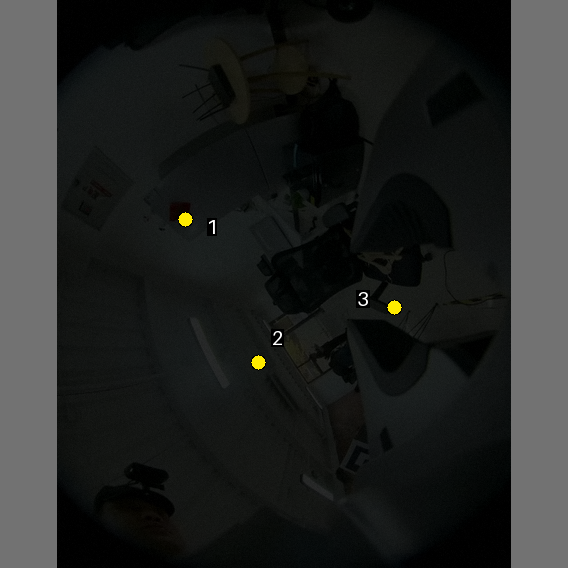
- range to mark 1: 0.8 m
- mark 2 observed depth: 3.9 m
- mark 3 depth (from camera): 1.7 m
